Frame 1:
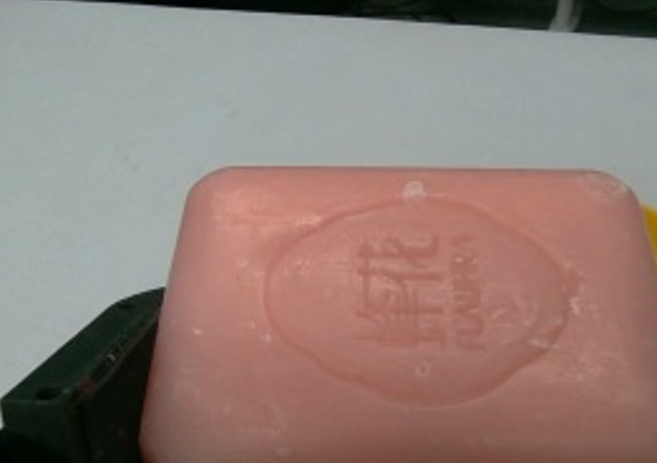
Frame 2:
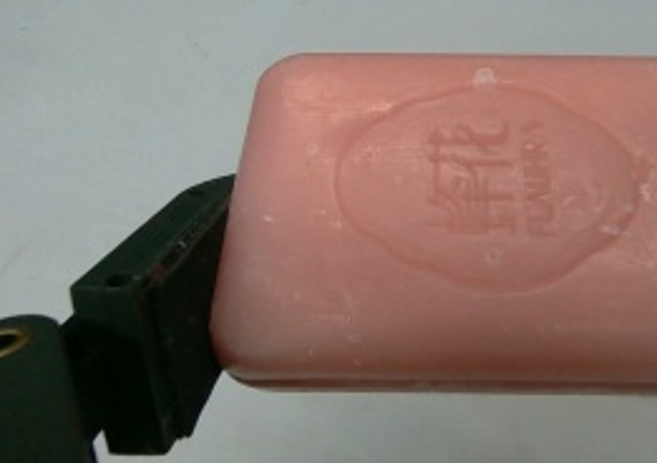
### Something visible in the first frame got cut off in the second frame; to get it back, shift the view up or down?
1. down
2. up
2. up

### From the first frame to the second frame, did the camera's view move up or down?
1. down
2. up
1. down

